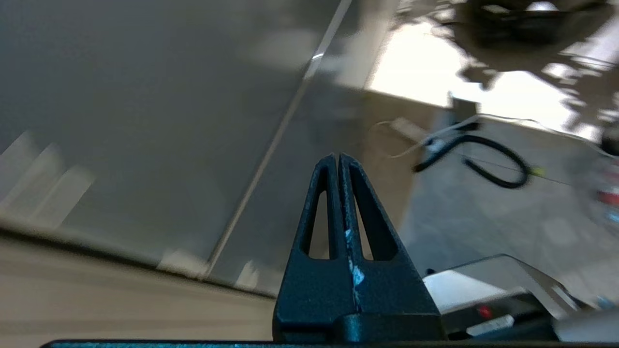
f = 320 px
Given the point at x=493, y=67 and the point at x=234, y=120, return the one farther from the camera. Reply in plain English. Of the point at x=493, y=67 and the point at x=234, y=120, the more distant from the viewpoint is the point at x=493, y=67.
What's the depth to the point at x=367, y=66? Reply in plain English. Looking through the camera, the point at x=367, y=66 is about 4.5 feet away.
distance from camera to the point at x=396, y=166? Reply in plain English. The point at x=396, y=166 appears at a camera distance of 4.2 feet.
